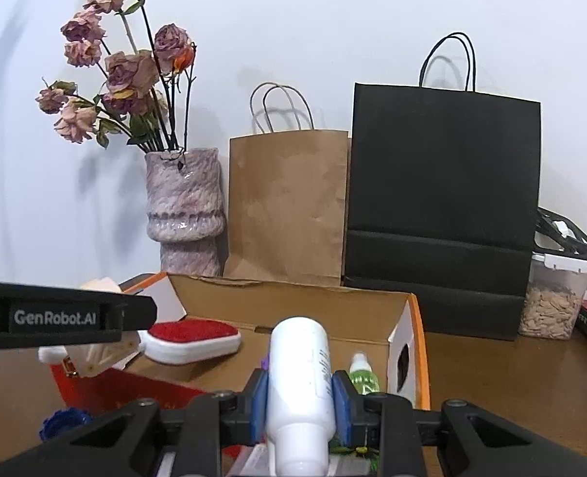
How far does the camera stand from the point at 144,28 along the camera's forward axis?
0.627 m

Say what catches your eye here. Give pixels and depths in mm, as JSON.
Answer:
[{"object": "smooth white plastic bottle", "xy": [300, 370], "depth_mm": 130}]

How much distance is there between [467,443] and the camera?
0.204 feet

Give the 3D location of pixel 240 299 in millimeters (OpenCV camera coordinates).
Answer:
(-69, 78, 457)

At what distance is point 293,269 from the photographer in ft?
1.767

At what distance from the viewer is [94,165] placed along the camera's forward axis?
2.437 feet

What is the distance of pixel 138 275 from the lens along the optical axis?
0.698 m

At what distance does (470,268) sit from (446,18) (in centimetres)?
40.1

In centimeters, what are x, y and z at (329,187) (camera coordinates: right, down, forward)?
(5.2, -7.4, 51.9)

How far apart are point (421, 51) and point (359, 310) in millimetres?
413

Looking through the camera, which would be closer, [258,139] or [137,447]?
[137,447]

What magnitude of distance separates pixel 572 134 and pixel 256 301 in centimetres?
55.7

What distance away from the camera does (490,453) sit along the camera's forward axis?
0.181 feet

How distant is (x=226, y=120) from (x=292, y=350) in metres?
0.560

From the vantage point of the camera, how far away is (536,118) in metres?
0.366

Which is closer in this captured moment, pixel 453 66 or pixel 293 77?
pixel 453 66

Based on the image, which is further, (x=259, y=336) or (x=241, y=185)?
(x=241, y=185)

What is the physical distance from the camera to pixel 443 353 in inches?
15.60
